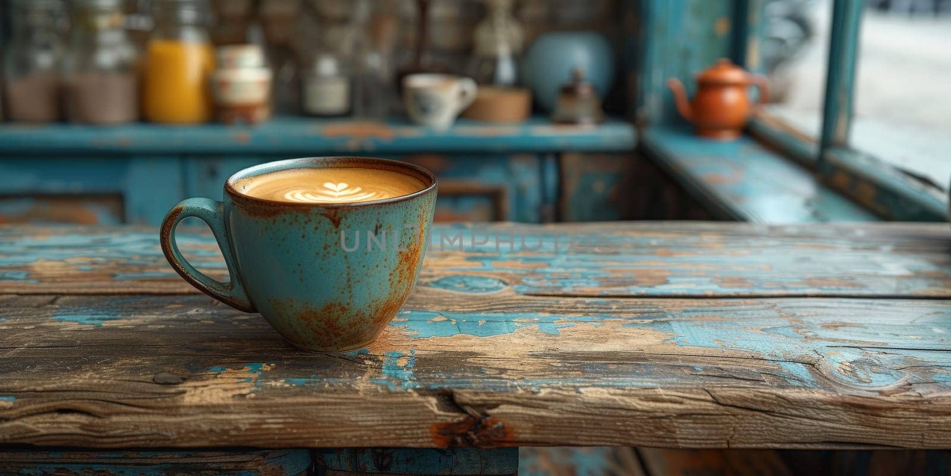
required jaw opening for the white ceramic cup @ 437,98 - 0.1 m
